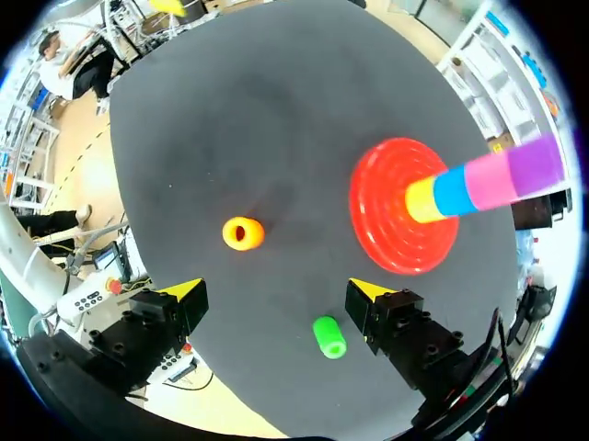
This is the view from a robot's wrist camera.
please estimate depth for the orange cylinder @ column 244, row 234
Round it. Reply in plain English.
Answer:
I'd say 16 centimeters.
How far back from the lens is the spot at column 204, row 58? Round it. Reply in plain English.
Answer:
Its depth is about 24 centimeters.
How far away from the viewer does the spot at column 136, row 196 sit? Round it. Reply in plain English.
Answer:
Estimated at 22 centimeters.
